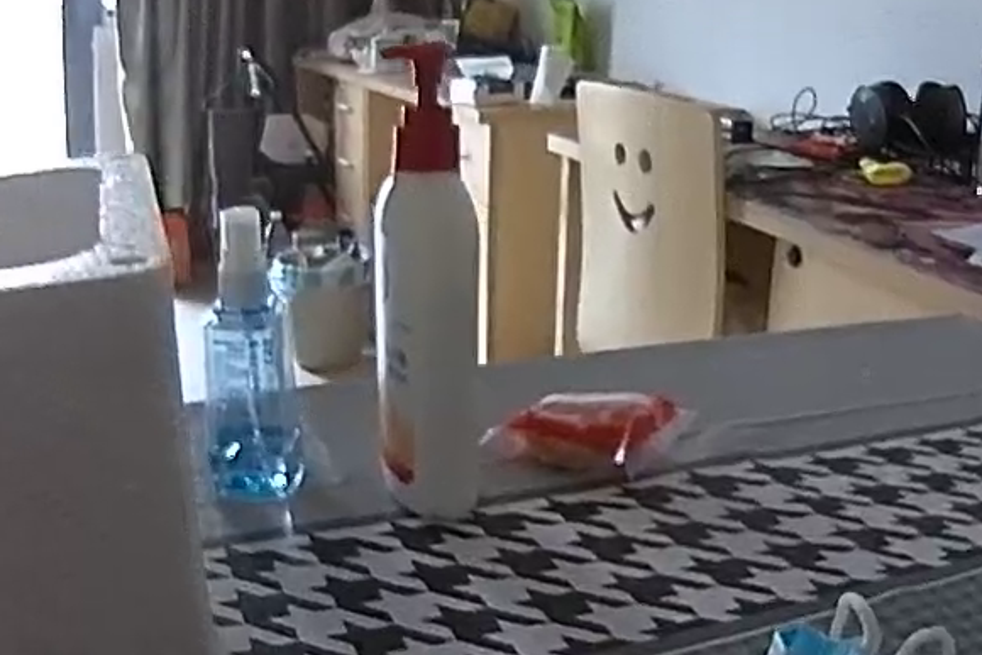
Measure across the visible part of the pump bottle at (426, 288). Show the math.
Real size ≈ 19.2 cm
Opposite edges: (421, 48), (432, 516)
Size in pixels = √((432 − 421)² + (516 − 48)²) = 468 px
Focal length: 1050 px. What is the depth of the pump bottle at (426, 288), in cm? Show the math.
Depth = focal length × real size ÷ size in pixels = 1050 × 19.2 ÷ 468 = 43.1 cm
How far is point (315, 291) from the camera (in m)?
2.54
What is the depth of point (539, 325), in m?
2.04
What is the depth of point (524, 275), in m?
1.97
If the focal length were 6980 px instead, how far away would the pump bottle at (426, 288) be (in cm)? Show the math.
Depth = focal length × real size ÷ size in pixels = 6980 × 19.2 ÷ 468 = 286.4 cm
